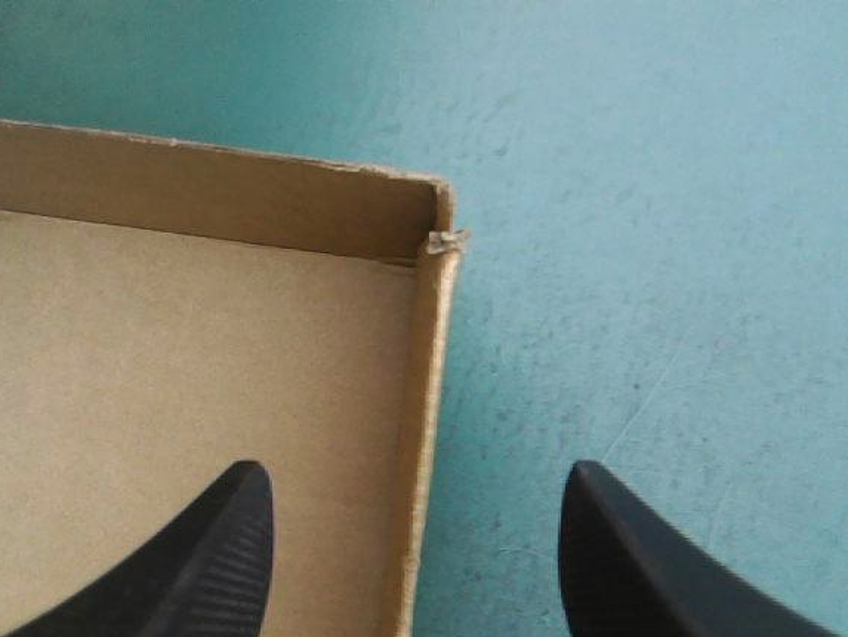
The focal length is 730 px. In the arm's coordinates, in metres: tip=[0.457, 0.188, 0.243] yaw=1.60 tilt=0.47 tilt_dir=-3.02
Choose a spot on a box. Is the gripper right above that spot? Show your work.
Box: at (160, 311)
Going straight down, the gripper lands at: (425, 451)
Error right in the picture ~ -0.101 m
Error up in the picture ~ 0.051 m
Picture right, in the arm's axes = (cos(yaw), sin(yaw)) = (cos(1.60), sin(1.60)) = (-0.029, 1.000)
Picture up, in the arm's axes = (-sin(yaw), cos(yaw)) = (-1.000, -0.029)
Move = error right * picture right + error up * picture up = -0.101 * (-0.029, 1.000) + 0.051 * (-1.000, -0.029) = (-0.048, -0.102) m
Goal = tip + move = (0.457, 0.188) + (-0.048, -0.102) = (0.409, 0.086) m
Distance to move = sqrt((-0.048)**2 + (-0.102)**2) = 0.113 m
Lined up (within 0.02 m)? 0.113 >= 0.02, so no
